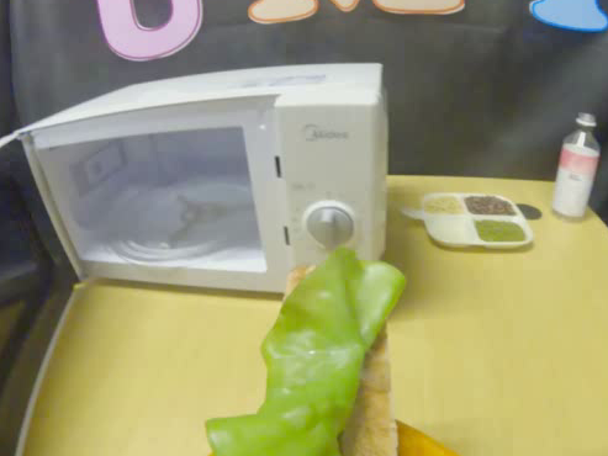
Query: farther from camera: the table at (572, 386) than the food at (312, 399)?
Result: Yes.
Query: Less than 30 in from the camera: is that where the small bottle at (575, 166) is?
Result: Yes.
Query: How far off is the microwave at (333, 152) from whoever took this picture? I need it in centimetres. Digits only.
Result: 32.1
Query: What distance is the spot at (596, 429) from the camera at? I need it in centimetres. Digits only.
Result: 24.5
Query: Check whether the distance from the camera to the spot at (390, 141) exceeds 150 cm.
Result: No.
